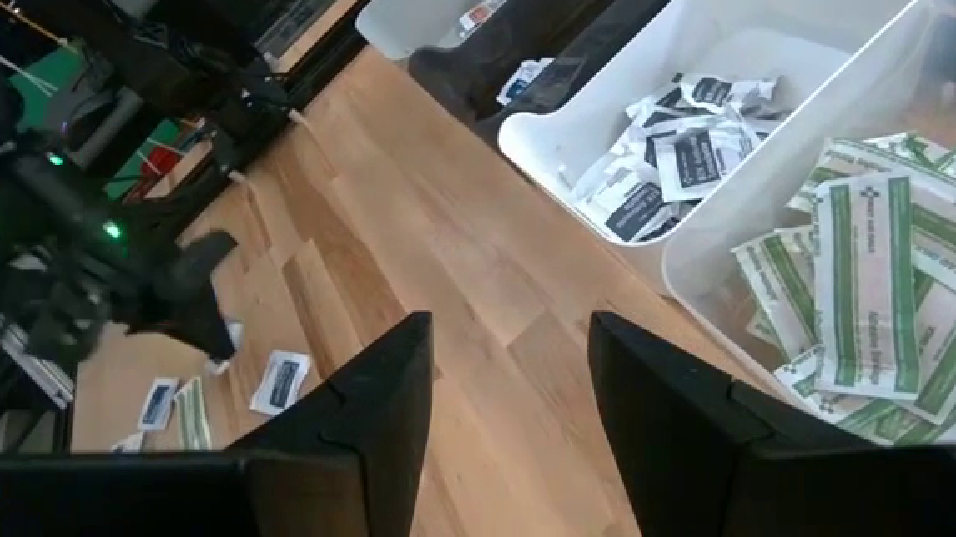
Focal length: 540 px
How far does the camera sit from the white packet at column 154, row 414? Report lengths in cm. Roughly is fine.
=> 52
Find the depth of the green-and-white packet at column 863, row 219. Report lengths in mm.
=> 218
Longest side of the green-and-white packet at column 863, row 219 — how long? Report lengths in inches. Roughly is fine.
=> 3
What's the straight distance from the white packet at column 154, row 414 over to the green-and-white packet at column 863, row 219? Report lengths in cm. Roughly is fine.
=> 59
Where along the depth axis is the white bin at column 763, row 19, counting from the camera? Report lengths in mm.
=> 343
